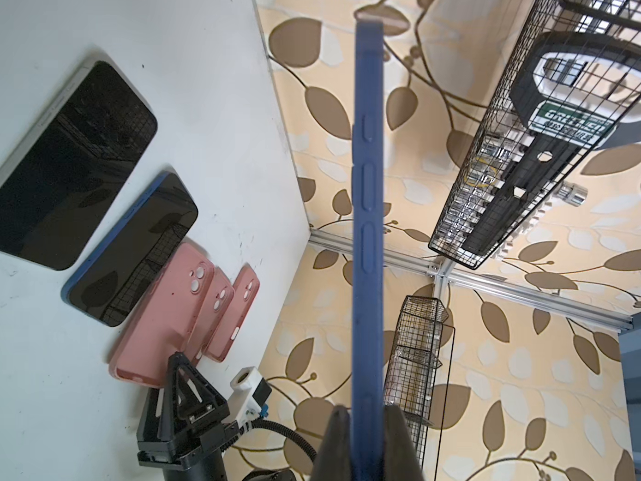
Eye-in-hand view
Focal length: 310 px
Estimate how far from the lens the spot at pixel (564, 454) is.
Estimated at 64.6 centimetres.

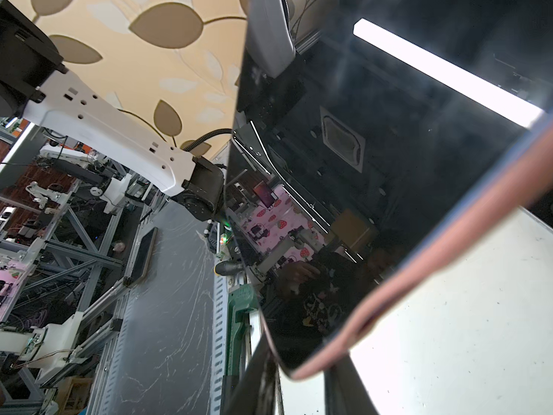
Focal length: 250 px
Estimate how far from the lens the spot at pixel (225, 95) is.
Estimated at 68.3 centimetres.

